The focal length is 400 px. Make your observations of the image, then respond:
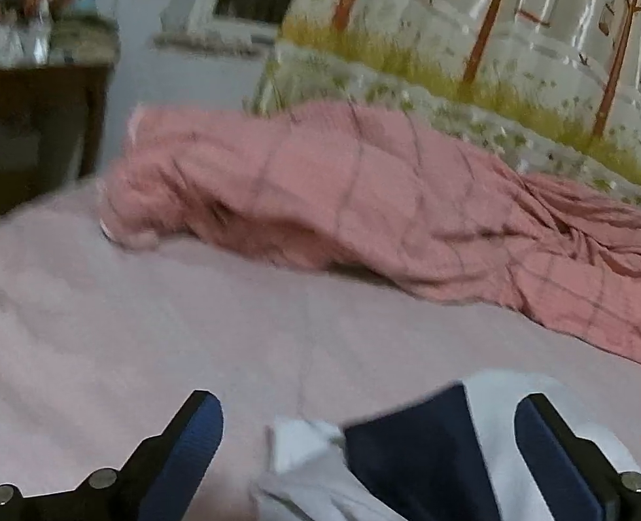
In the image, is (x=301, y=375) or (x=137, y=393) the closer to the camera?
(x=137, y=393)

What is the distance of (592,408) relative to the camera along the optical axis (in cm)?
40.1

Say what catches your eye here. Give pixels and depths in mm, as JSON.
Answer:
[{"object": "rumpled pink checked quilt", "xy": [432, 214], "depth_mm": 568}, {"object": "tree-printed curtain", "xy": [496, 10], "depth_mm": 962}, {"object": "bed", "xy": [73, 319], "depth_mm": 342}]

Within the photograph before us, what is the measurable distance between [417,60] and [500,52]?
0.805 ft

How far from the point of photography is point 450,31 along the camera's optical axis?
1.017m

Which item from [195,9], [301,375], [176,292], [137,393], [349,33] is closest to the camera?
[137,393]

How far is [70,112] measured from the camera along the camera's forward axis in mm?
1087

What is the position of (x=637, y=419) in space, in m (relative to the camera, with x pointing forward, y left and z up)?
(0.397, -0.437, -0.219)

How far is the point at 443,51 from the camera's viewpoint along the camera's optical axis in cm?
104.6

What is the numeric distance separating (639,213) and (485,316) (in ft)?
1.799

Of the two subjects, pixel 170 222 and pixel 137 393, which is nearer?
pixel 137 393

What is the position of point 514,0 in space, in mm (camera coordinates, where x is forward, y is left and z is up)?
(911, -548, 794)

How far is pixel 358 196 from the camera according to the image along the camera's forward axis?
0.521 metres

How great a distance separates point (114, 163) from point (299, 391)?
40.1 centimetres

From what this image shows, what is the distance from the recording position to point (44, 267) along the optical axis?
0.400 metres

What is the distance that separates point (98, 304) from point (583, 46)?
128.3 centimetres

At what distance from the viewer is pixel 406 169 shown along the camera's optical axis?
0.572m

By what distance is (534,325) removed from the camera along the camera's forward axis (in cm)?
59.1
